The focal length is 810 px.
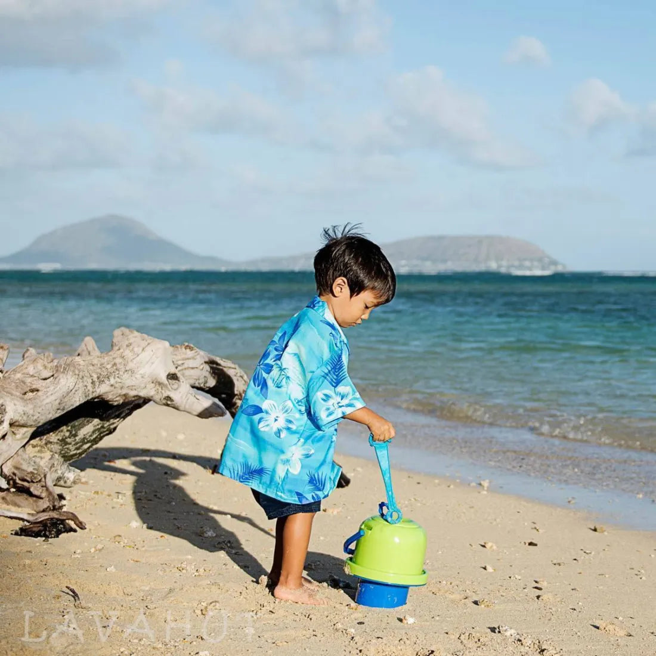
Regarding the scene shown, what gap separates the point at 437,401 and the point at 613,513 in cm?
401

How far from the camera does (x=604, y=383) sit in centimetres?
1050

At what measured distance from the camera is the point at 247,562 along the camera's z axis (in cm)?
394

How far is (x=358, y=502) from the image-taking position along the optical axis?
528 cm

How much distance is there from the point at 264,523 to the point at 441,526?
42.0 inches

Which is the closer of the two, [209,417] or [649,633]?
[649,633]

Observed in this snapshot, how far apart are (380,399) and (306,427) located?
20.5 feet

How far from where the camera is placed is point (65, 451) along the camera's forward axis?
4.78m

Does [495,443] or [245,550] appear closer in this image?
[245,550]

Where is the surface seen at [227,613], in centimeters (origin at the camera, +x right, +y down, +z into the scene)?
(-40, 113, 319)

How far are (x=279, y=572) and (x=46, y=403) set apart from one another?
5.00ft

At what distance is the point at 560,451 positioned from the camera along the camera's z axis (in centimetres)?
706

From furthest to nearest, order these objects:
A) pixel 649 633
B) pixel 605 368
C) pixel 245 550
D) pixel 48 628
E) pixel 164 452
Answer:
pixel 605 368
pixel 164 452
pixel 245 550
pixel 649 633
pixel 48 628

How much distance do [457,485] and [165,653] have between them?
344 cm

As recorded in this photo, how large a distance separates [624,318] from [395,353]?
452 inches

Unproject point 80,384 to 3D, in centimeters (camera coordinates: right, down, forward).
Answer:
(-131, 30, 427)

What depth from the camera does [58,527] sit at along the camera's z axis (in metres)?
4.05

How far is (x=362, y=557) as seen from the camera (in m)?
3.37

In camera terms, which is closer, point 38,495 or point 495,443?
point 38,495

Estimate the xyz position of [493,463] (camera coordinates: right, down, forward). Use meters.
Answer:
(1.36, 1.11, 6.63)

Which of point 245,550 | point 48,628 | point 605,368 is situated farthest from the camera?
point 605,368

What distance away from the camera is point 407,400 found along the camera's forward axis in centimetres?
939

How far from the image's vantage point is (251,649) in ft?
9.46
